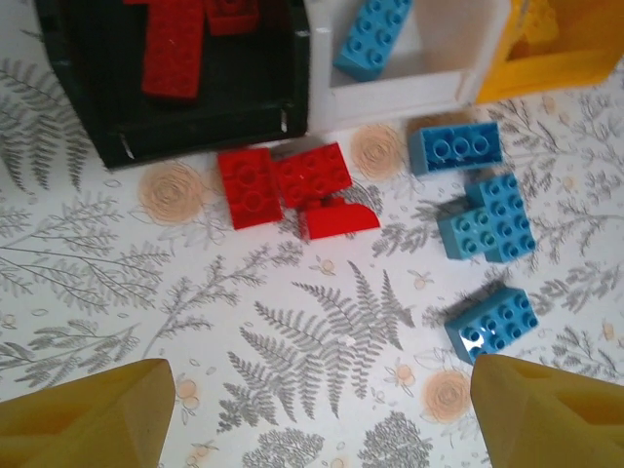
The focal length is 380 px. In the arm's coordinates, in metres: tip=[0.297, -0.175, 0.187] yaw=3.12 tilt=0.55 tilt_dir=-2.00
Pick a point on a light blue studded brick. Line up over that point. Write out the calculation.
Light blue studded brick: pixel (373, 33)
Going straight down, the gripper lands at: (260, 297)
Gap right in the image ≈ 0.074 m
Gap up in the image ≈ 0.179 m
Image right, in the arm's axes = (cos(yaw), sin(yaw)) = (cos(3.12), sin(3.12)) = (-1.000, 0.022)
Image up, in the arm's axes = (-sin(yaw), cos(yaw)) = (-0.022, -1.000)
Move = gap right * image right + gap up * image up = 0.074 * (-1.000, 0.022) + 0.179 * (-0.022, -1.000) = (-0.078, -0.177) m
Goal = tip + move = (0.297, -0.175) + (-0.078, -0.177) = (0.219, -0.352) m
Length of the move = sqrt((-0.078)^2 + (-0.177)^2) = 0.193 m
Lined up to begin with (within 0.02 m)? 0.193 >= 0.02, so no
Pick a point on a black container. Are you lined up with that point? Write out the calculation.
Black container: pixel (239, 116)
Going straight down, the gripper lands at: (260, 297)
Gap right in the image ≈ -0.016 m
Gap up in the image ≈ 0.109 m
Image right, in the arm's axes = (cos(yaw), sin(yaw)) = (cos(3.12), sin(3.12)) = (-1.000, 0.022)
Image up, in the arm's axes = (-sin(yaw), cos(yaw)) = (-0.022, -1.000)
Move = gap right * image right + gap up * image up = -0.016 * (-1.000, 0.022) + 0.109 * (-0.022, -1.000) = (0.014, -0.109) m
Goal = tip + move = (0.297, -0.175) + (0.014, -0.109) = (0.311, -0.284) m
Length of the move = sqrt(0.014^2 + (-0.109)^2) = 0.110 m
Lined up (within 0.02 m)? 0.110 >= 0.02, so no
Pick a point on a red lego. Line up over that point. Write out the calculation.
Red lego: pixel (252, 194)
Going straight down, the gripper lands at: (260, 297)
Gap right in the image ≈ -0.007 m
Gap up in the image ≈ 0.068 m
Image right, in the arm's axes = (cos(yaw), sin(yaw)) = (cos(3.12), sin(3.12)) = (-1.000, 0.022)
Image up, in the arm's axes = (-sin(yaw), cos(yaw)) = (-0.022, -1.000)
Move = gap right * image right + gap up * image up = -0.007 * (-1.000, 0.022) + 0.068 * (-0.022, -1.000) = (0.006, -0.068) m
Goal = tip + move = (0.297, -0.175) + (0.006, -0.068) = (0.303, -0.243) m
Length of the move = sqrt(0.006^2 + (-0.068)^2) = 0.068 m
Lined up to begin with (within 0.02 m)? 0.068 >= 0.02, so no
